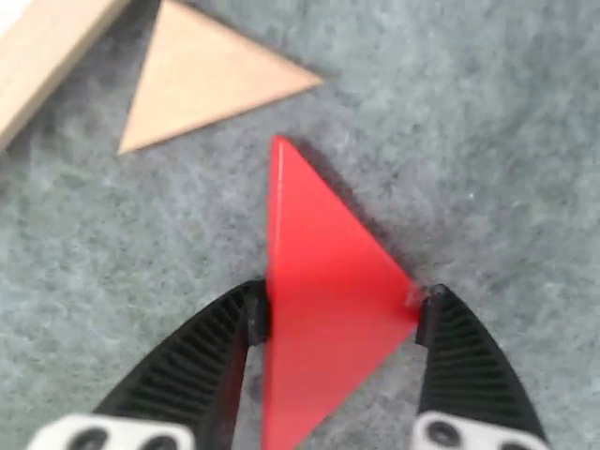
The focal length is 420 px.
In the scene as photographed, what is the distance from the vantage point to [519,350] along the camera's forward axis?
13.8cm

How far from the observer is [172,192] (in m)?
0.105

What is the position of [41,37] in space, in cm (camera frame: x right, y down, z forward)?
(-5.2, -3.7, 8.2)

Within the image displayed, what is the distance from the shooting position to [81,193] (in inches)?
4.00

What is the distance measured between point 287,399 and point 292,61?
0.091 metres

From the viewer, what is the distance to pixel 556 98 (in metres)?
0.108

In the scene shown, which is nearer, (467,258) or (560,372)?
(467,258)

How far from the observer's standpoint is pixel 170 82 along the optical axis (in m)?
0.090

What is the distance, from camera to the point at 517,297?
13.0 cm

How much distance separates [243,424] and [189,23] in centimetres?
11.4

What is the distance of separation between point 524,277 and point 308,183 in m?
0.074

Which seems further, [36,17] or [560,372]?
[560,372]

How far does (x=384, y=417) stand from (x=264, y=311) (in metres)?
0.063

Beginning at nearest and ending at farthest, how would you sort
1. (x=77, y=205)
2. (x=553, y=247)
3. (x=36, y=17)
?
1. (x=36, y=17)
2. (x=77, y=205)
3. (x=553, y=247)

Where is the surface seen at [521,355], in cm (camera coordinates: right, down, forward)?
(6.9, 4.3, 13.9)

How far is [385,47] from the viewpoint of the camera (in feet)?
0.323

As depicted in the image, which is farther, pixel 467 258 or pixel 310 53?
pixel 467 258

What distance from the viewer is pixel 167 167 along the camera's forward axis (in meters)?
0.102

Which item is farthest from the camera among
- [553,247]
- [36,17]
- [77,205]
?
[553,247]

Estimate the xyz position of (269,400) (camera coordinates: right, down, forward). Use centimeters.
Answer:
(-1.2, 5.0, 12.2)

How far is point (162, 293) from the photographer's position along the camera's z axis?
114 millimetres

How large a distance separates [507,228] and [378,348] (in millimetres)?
50
